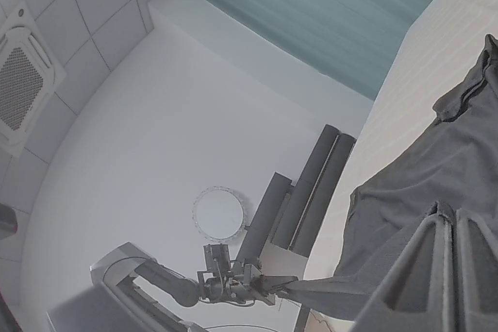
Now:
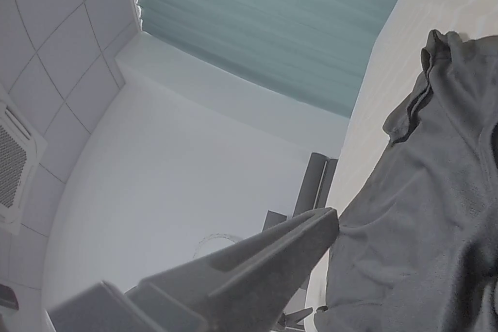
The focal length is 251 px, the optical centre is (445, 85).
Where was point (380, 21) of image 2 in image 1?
[415, 10]
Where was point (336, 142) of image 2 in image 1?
[358, 118]
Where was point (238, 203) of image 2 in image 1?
[246, 160]
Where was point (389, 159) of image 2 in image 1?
[432, 135]
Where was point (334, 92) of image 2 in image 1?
[360, 72]
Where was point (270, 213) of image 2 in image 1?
[276, 175]
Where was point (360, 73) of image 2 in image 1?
[386, 56]
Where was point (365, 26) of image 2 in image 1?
[400, 13]
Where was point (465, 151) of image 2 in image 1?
out of view
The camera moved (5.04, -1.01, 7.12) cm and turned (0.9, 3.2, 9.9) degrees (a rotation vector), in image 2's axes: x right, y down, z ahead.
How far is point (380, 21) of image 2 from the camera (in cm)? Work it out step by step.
In image 1: (415, 10)
Lens distortion: small
With the camera's turn undone = (415, 10) rotated by (-0.9, -3.2, -9.9) degrees = (389, 21)
Parallax in x = 389 − 380 = 9 px, too small to triangulate
Estimated depth ≈ 177.9 cm
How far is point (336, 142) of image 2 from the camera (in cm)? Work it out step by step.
In image 1: (358, 118)
Lens distortion: too large to triangulate
Estimated depth ≈ 232.5 cm
